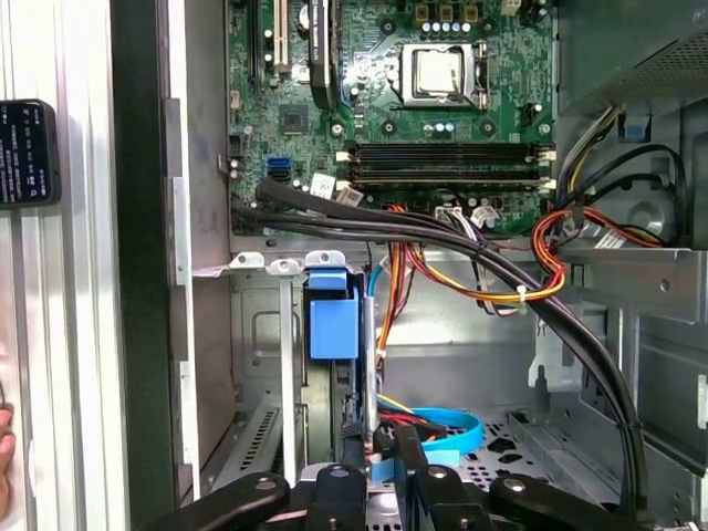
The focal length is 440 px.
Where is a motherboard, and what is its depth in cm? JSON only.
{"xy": [377, 104], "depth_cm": 32.6}
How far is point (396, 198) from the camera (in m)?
0.319
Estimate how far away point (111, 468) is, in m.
0.354
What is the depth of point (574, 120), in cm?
34.1
